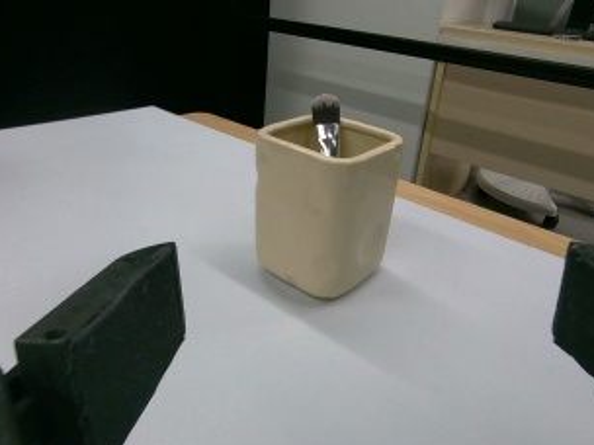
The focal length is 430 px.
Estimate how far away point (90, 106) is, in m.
1.372
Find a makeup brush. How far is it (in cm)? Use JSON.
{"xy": [325, 102], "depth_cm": 30.9}
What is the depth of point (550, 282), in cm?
34.3
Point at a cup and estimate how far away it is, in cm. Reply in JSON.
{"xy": [325, 196], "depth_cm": 25.1}
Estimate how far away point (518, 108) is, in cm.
132.7
